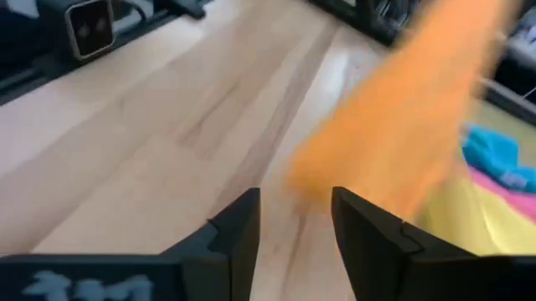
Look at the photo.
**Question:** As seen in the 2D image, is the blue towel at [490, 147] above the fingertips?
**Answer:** yes

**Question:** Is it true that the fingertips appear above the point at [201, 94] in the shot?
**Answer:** no

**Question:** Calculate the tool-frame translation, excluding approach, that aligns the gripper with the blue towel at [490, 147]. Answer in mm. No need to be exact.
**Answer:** 256 right, then 53 down

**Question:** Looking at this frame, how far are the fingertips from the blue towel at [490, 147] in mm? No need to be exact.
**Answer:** 337

